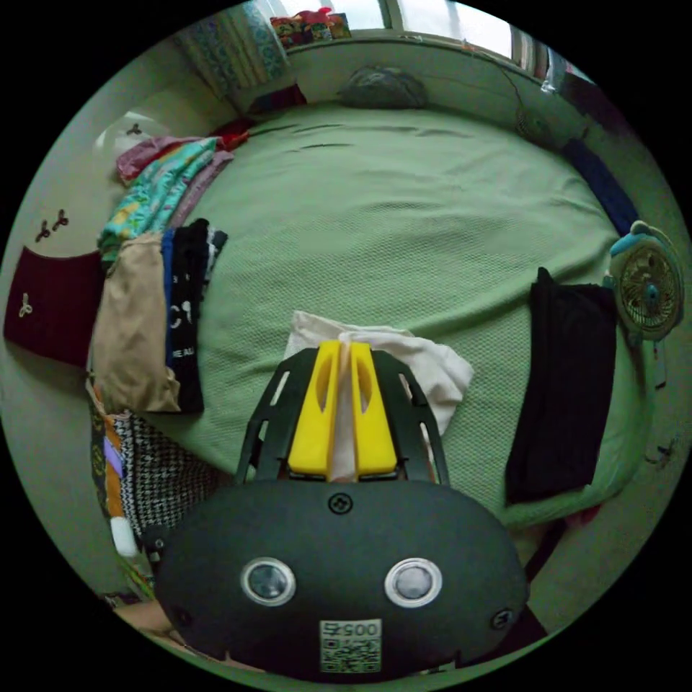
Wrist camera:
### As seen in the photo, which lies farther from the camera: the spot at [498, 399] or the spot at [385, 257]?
the spot at [385, 257]

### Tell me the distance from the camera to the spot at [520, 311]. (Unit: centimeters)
25.6 centimetres

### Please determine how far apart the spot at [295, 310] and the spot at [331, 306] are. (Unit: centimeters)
5.9 centimetres

